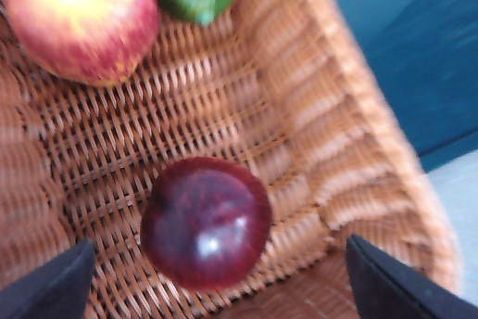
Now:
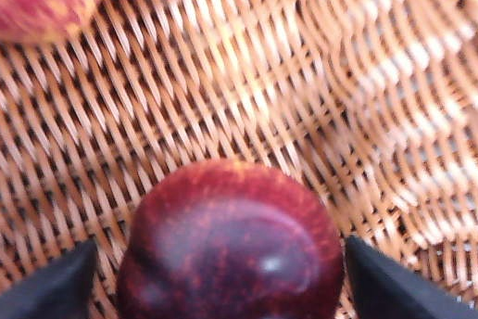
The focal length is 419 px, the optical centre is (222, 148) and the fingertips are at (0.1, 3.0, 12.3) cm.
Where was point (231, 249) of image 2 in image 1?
[208, 191]
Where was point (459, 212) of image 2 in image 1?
[354, 202]
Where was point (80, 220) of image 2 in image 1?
[113, 199]
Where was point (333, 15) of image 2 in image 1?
[278, 80]
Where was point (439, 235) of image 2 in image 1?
[345, 218]
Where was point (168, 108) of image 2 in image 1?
[173, 131]
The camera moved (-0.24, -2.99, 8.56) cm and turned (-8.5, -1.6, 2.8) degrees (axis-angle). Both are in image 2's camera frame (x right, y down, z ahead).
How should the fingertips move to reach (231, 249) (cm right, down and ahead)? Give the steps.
Same point in image 1: (208, 191)
Lens distortion: small
With the camera's turn undone = (208, 191) rotated by (8.5, 1.6, -2.8) degrees = (220, 129)
Parallax in y = 129 − 249 = -120 px
Pixels from centre = 129 − 148 = -19 px
Depth = (focal length × move down − pixels from centre × move ahead) ÷ parallax = (419 × (-2.99) − (-19) × 8.56) ÷ (-120) = (-1252.81 − (-162.64)) ÷ (-120) = -1090.17 ÷ (-120) = 9.1 cm
Right of the camera = (x − centre x) × depth ÷ focal length = (231 − 222) × 9.1 ÷ 419 = 0.2 cm
Down from the camera = (y − centre y) × depth ÷ focal length = (249 − 148) × 9.1 ÷ 419 = 2.2 cm
Offset = (right, down, depth) − fingertips = (0.2, 2.2, 9.1) − (0.1, 3.0, 12.3) = (0.1, -0.8, -3.2) cm
Between the fingers? no
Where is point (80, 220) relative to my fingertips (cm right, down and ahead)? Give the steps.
Same point in image 1: (113, 199)
Lens distortion: small
With the camera's turn undone = (113, 199) rotated by (8.5, 1.6, -2.8) degrees = (127, 141)
Parallax in y = 141 − 220 = -79 px
Pixels from centre = 141 − 148 = -7 px
Depth = (focal length × move down − pixels from centre × move ahead) ÷ parallax = (419 × (-2.99) − (-7) × 8.56) ÷ (-79) = (-1252.81 − (-59.92)) ÷ (-79) = -1192.89 ÷ (-79) = 15.1 cm
Right of the camera = (x − centre x) × depth ÷ focal length = (80 − 222) × 15.1 ÷ 419 = -5.1 cm
Down from the camera = (y − centre y) × depth ÷ focal length = (220 − 148) × 15.1 ÷ 419 = 2.6 cm
Offset = (right, down, depth) − fingertips = (-5.1, 2.6, 15.1) − (0.1, 3.0, 12.3) = (-5.2, -0.4, 2.8) cm
Between the fingers? no
